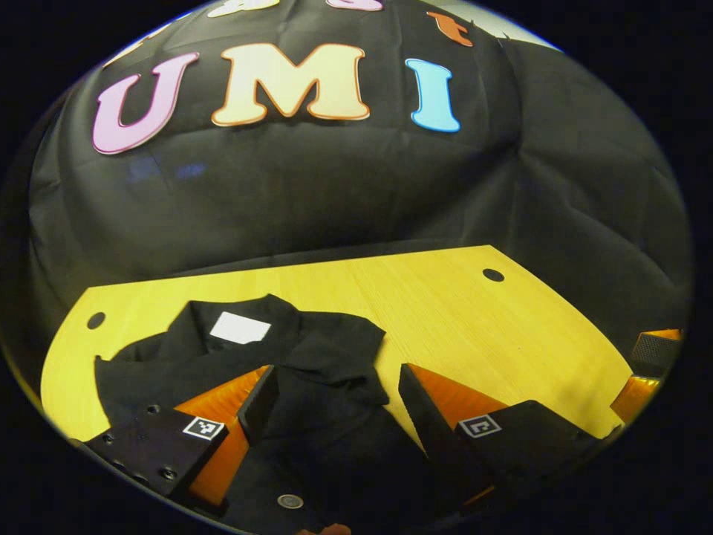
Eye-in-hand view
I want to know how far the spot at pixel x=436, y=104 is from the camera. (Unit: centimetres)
44.3 cm.
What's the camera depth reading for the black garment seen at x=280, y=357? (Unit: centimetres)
24.4 cm.
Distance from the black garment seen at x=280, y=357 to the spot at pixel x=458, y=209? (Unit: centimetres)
62.0 cm.
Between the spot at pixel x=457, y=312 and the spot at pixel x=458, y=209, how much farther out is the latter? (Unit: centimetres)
29.8 cm.
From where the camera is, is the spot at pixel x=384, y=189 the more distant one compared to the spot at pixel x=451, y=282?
Yes.
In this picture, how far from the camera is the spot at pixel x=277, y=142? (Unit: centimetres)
39.8 cm.
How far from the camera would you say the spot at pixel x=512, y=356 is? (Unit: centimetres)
24.0 cm.
